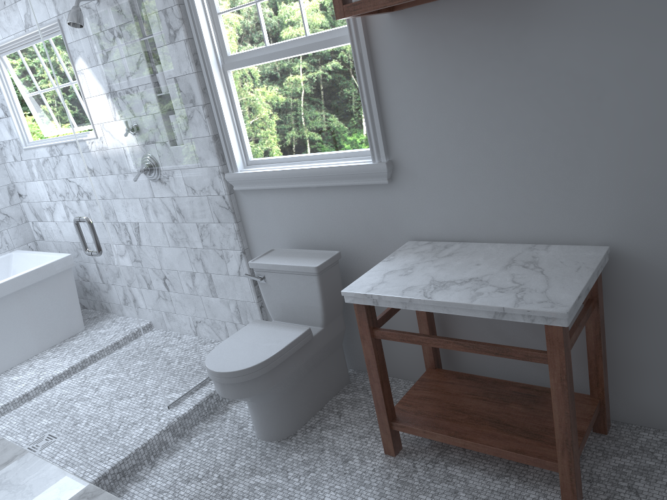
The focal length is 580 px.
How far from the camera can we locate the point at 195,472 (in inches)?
101

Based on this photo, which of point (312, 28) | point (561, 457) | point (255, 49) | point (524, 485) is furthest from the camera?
point (312, 28)

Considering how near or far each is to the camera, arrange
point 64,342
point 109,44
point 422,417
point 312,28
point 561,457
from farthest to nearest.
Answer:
point 312,28 → point 109,44 → point 64,342 → point 422,417 → point 561,457

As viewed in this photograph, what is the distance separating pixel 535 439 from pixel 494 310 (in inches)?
23.5

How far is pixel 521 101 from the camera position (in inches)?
81.8

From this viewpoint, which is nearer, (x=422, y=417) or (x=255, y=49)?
(x=422, y=417)

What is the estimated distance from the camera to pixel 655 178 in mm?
1916

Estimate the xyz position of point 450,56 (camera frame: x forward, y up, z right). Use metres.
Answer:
(2.17, 0.73, 0.44)

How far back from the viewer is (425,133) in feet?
7.70

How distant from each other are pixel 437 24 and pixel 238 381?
5.32 feet

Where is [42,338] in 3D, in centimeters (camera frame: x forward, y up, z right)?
(504, -78, -254)

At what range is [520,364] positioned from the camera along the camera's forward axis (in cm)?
249

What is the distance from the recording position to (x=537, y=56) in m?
1.99

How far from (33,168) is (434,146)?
4.95 m

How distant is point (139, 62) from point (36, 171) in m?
1.52

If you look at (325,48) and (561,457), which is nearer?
(561,457)

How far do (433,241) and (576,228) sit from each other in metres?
0.60

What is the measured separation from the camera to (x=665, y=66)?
70.3 inches

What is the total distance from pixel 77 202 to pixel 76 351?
5.04 feet

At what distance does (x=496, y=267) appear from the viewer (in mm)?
2102

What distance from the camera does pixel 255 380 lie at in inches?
96.2

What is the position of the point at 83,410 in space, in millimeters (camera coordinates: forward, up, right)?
(4360, -1212, -1885)
